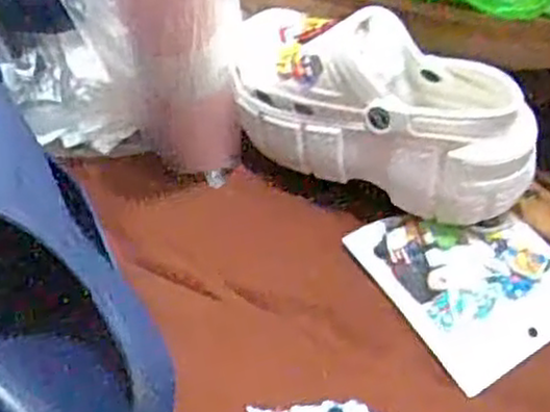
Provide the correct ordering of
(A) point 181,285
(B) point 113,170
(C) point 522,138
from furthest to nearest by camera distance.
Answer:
(B) point 113,170, (A) point 181,285, (C) point 522,138

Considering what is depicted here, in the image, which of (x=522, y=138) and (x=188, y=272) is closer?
(x=522, y=138)

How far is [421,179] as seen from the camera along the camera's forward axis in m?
0.524

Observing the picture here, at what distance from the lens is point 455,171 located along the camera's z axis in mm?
501

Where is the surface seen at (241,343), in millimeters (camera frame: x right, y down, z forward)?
(-22, 92, 530)

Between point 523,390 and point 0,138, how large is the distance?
345mm

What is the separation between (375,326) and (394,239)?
65 millimetres

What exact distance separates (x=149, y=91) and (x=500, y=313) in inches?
11.39

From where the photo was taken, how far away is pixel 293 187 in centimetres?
61.0

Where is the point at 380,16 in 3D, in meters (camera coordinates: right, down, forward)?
(0.072, -0.130, 0.531)

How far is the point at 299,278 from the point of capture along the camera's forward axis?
557 mm

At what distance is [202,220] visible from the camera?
0.597 metres

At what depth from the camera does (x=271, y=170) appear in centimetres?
62.2

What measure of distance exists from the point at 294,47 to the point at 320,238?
13.9 cm

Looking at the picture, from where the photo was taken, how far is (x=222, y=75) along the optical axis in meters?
0.576

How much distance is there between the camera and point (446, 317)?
0.512 meters

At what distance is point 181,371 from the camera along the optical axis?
518mm

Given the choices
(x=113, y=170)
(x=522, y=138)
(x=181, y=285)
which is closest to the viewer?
(x=522, y=138)

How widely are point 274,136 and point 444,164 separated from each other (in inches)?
5.61

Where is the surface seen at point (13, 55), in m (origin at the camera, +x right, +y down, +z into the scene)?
(-0.199, -0.115, 0.607)

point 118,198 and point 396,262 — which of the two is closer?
point 396,262

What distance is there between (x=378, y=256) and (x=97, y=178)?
0.730ft

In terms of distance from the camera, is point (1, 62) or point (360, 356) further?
point (1, 62)
